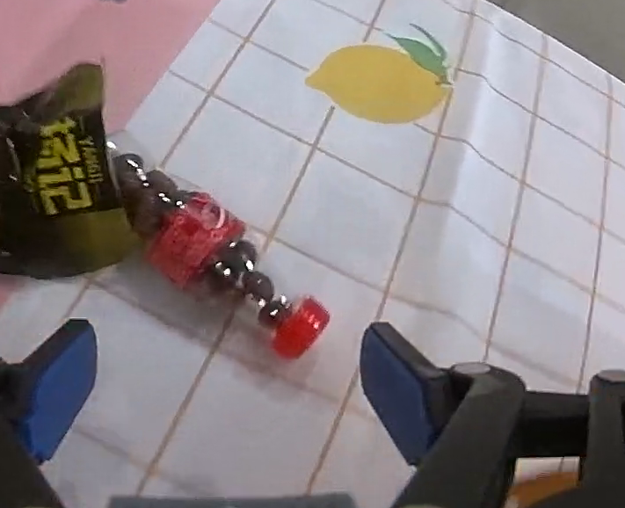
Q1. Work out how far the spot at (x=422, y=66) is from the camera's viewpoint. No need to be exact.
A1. 12 in

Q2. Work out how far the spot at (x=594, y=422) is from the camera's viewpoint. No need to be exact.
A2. 3 in

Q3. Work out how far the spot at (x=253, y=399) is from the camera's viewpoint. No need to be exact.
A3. 9 in

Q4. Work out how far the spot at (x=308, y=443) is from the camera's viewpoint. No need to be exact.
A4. 9 in

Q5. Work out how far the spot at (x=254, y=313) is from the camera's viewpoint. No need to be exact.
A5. 9 in

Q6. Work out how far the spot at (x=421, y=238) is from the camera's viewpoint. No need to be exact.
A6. 11 in

